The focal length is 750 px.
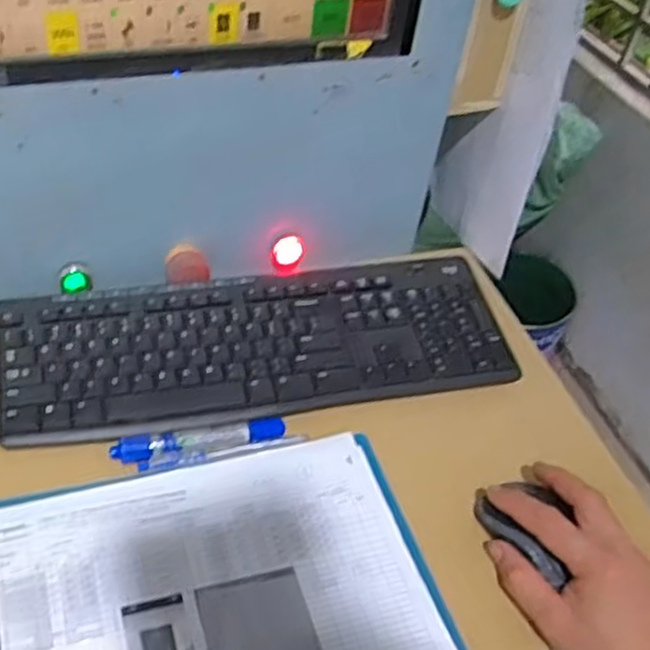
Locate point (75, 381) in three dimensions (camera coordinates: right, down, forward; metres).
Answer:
(-0.198, 0.044, 0.573)

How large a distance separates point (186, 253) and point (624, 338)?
4.853ft

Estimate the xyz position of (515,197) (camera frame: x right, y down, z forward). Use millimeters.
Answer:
(177, -119, 731)

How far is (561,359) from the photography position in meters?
2.108

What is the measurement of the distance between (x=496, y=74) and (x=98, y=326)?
1.378ft

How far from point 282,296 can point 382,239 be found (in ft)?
0.464

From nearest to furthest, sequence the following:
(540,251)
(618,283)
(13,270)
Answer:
1. (13,270)
2. (618,283)
3. (540,251)

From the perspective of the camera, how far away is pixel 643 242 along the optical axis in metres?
1.776

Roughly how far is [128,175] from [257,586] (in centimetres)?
34.1

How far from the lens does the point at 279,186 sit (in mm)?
671

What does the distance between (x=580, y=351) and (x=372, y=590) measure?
1.640 metres

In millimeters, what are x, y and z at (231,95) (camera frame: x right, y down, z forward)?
(-75, -182, 595)

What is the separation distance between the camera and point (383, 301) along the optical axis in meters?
0.686

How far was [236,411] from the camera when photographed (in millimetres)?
585

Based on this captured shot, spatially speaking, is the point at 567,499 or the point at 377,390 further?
the point at 377,390

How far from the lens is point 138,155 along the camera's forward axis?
1.972ft

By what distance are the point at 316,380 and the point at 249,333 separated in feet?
0.231

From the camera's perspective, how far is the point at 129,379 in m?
0.584

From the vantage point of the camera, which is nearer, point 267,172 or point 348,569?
point 348,569

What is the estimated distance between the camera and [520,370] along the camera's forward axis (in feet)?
2.221

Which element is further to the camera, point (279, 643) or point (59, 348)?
point (59, 348)

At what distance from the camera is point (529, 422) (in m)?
0.676

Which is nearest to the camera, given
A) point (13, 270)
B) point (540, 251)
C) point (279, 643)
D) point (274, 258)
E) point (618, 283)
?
point (279, 643)
